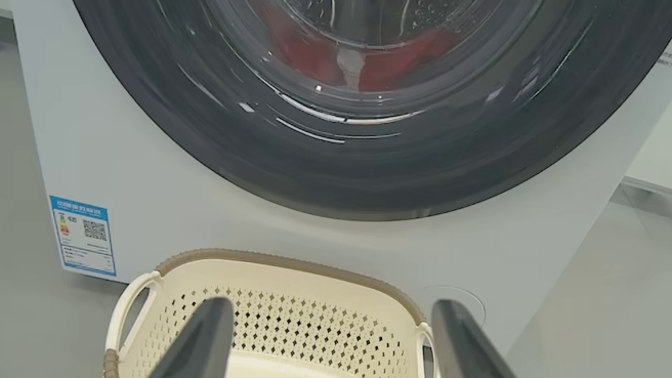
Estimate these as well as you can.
Q: How much distance lies between the spot at (x=634, y=249) and the spot at (x=216, y=27), point to point (cm)? Just the number.
A: 97.8
Q: Can the camera see the door right now?
A: yes
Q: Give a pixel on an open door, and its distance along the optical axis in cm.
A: not found
